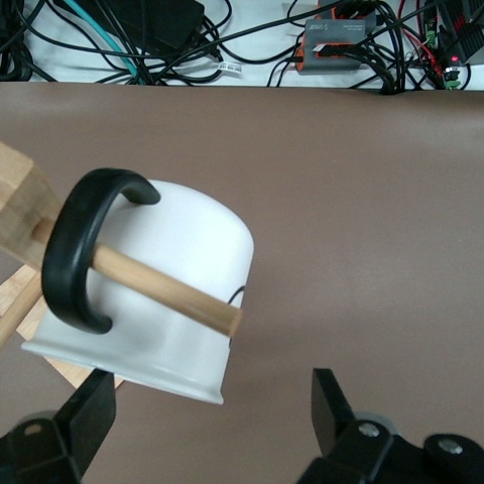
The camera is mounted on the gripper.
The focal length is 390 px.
Query: What vertical jog, in the gripper's own frame, puts the fingertips in line with the wooden peg at (163, 286)? Give it in m. Answer in JSON. Count up as positive.
Result: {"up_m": 0.052}
Query: What distance separates the wooden peg at (163, 286) from the camera? Give it in m. Answer in JSON.
Result: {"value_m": 0.129}
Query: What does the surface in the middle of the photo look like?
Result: A plain, smooth brown surface
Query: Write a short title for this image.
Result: White Mug Hanging on a Wooden Rack
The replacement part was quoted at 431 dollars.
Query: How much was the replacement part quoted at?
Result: 431 dollars
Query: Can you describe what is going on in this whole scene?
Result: A white mug with a black handle hangs tilted on a wooden peg, with its handle looped around the peg. Two black gripper fingers reach in from the bottom edge over a brown surface. Along the top, a tangle of cables and some electronic boxes lie on a white surface.
Query: What's the sideways correction so the jaws line up with the wooden peg at (163, 286)? Give it in m. Answer in JSON. Count right as positive.
Result: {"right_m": -0.014}
